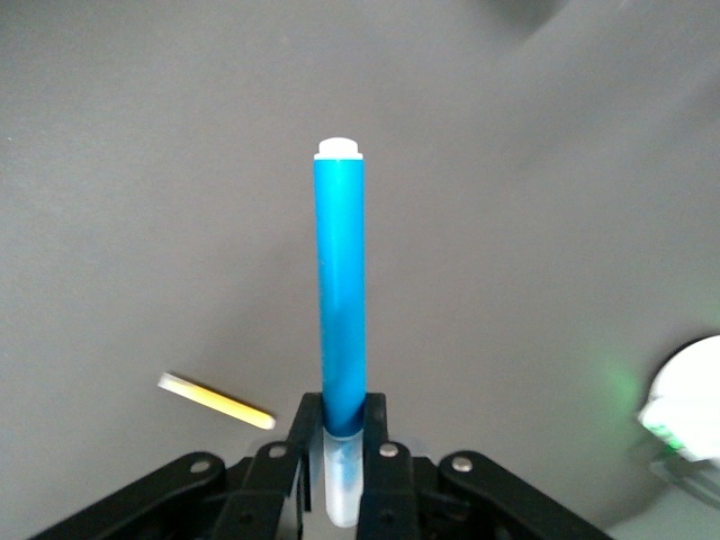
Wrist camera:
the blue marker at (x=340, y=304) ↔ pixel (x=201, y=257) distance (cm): 32
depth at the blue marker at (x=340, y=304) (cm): 14
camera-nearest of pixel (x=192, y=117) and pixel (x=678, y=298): pixel (x=192, y=117)
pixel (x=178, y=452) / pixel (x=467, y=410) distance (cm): 36
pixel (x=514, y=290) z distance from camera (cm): 50
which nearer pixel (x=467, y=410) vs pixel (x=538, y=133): pixel (x=538, y=133)
